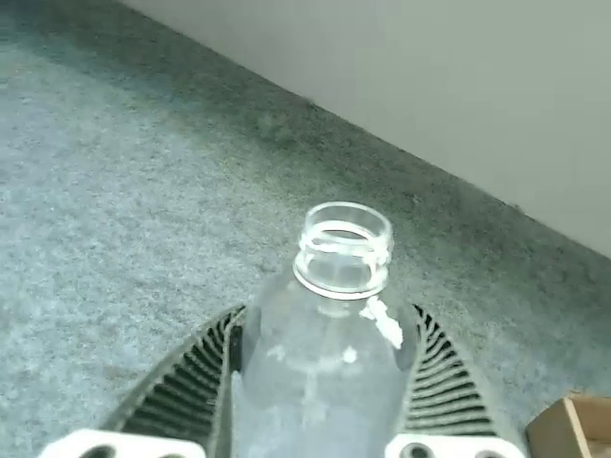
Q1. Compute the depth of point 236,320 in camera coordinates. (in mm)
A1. 113

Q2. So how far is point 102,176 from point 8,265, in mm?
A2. 96

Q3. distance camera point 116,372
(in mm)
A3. 232

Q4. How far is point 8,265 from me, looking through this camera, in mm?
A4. 261

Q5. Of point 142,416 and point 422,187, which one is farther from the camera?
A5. point 422,187

